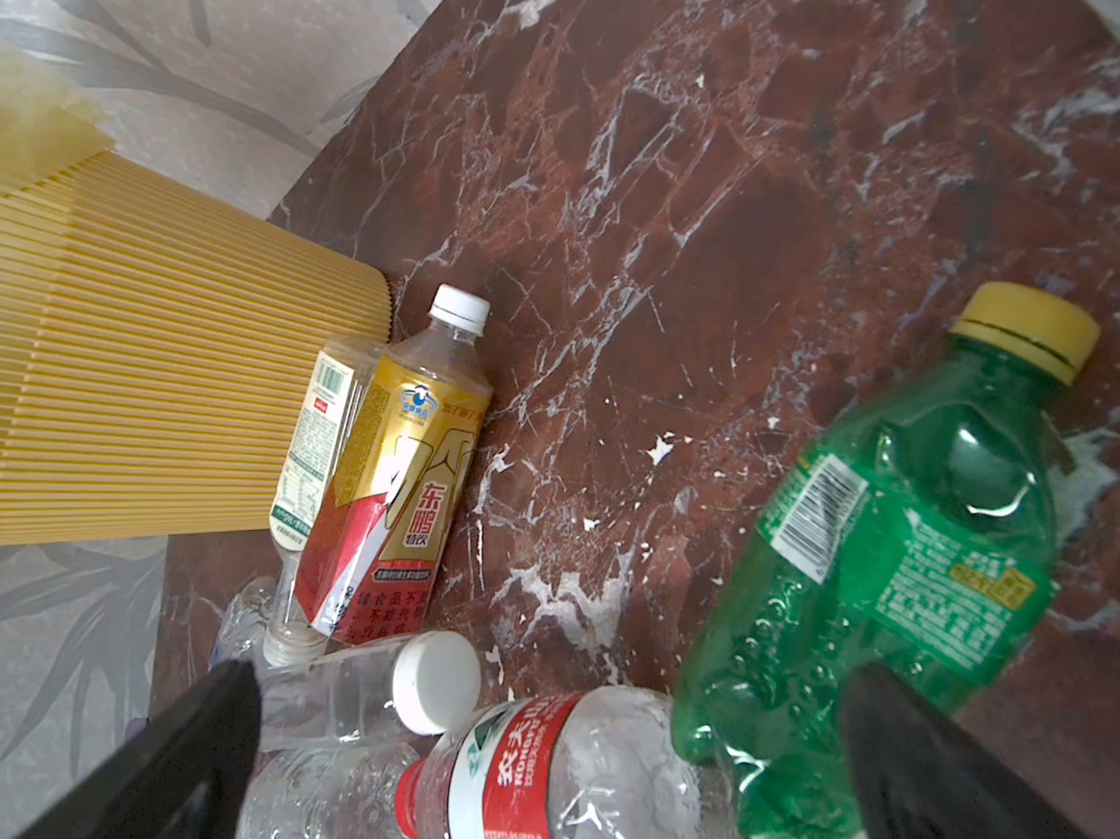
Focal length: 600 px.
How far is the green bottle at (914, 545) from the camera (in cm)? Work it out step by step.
True span ≈ 14.8 cm
Endpoints: (728, 766), (1098, 329)
Span in the image = √((1098 - 728)² + (766 - 329)²) = 573 px
Depth = focal length · true span / span in the image = 600 · 14.8 / 573 = 15.5 cm
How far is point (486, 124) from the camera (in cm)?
41.1
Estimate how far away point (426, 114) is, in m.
0.475
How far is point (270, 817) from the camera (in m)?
0.304
